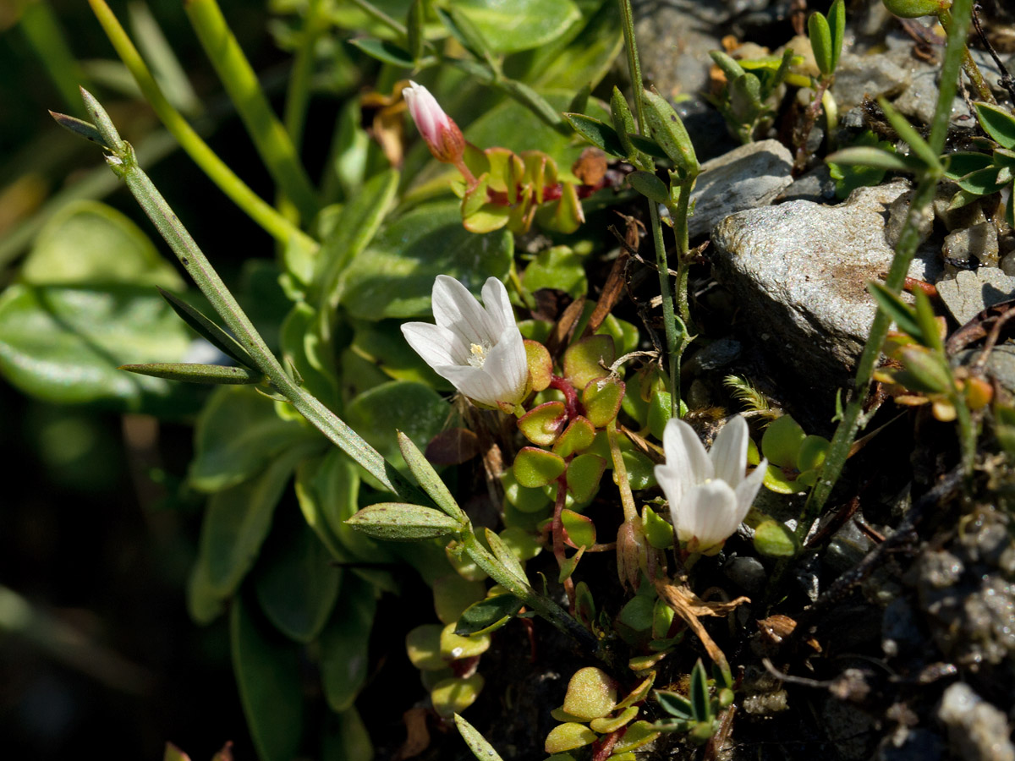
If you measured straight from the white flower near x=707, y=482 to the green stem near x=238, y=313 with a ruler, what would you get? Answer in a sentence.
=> A straight line from the white flower near x=707, y=482 to the green stem near x=238, y=313 would be 4 cm long.
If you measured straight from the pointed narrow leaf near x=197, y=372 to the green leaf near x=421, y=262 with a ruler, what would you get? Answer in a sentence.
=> A straight line from the pointed narrow leaf near x=197, y=372 to the green leaf near x=421, y=262 would be 4 cm long.
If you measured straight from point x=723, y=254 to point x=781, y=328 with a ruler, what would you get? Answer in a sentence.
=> A straight line from point x=723, y=254 to point x=781, y=328 would be 1 cm long.
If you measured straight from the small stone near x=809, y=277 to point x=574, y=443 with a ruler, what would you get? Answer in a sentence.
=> A straight line from the small stone near x=809, y=277 to point x=574, y=443 would be 3 cm long.
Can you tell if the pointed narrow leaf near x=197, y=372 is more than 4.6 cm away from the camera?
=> Yes
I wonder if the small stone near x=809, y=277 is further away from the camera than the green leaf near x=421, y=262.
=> No
